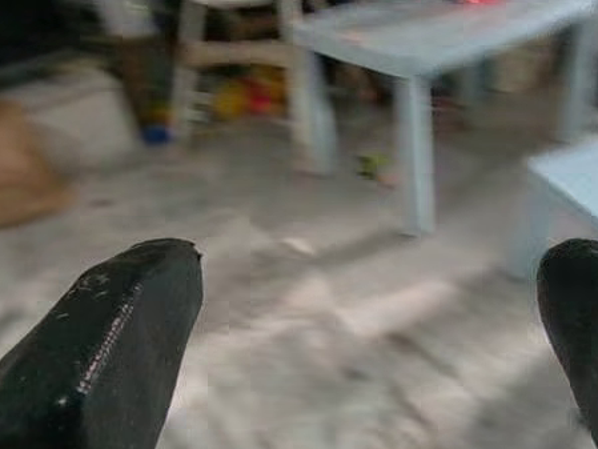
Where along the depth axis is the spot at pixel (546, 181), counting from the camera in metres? 0.998
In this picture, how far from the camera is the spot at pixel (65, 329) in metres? 0.068
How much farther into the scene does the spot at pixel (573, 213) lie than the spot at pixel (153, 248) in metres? 0.854
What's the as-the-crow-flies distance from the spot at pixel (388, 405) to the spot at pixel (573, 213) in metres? 0.488
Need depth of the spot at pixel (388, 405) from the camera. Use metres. 0.996
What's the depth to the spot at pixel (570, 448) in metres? 0.867
